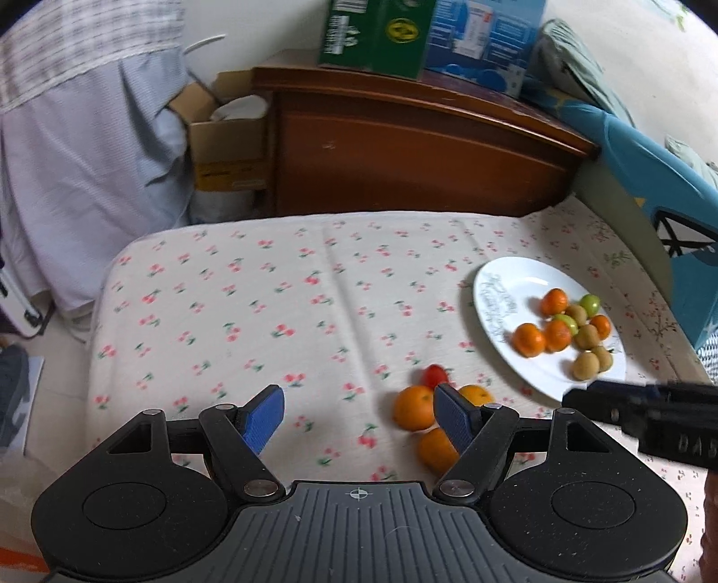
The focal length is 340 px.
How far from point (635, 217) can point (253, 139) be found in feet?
1.895

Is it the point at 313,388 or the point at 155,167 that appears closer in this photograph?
the point at 313,388

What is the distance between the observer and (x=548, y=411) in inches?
9.99

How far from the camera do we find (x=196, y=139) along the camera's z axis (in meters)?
0.440

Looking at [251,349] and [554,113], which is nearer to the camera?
[251,349]

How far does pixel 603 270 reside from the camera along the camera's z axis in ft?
1.227

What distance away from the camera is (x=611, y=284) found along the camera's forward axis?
1.194 feet

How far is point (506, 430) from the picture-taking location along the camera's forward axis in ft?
0.270

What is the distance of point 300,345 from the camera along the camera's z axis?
0.852 ft

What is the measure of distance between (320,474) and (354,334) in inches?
4.68

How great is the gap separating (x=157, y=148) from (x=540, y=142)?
569 millimetres

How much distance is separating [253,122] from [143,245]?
276 millimetres

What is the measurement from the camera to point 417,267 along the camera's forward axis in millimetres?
346

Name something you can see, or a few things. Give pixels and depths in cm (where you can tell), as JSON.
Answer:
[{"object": "blue cushion", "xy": [650, 179]}, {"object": "blue box", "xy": [485, 32]}, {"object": "white plate", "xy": [502, 340], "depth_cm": 28.4}, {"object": "brown wooden cabinet", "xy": [417, 157], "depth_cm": 39.6}, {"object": "cardboard box", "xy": [224, 152], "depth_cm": 46.9}, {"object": "green carton", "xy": [377, 35], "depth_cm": 26.6}]

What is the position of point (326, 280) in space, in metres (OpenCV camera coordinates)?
(-0.032, -0.027, 0.311)

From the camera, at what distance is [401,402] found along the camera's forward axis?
0.221 metres

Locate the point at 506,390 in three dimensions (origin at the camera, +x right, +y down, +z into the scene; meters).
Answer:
(0.126, 0.069, 0.263)

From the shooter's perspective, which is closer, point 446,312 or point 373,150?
point 446,312
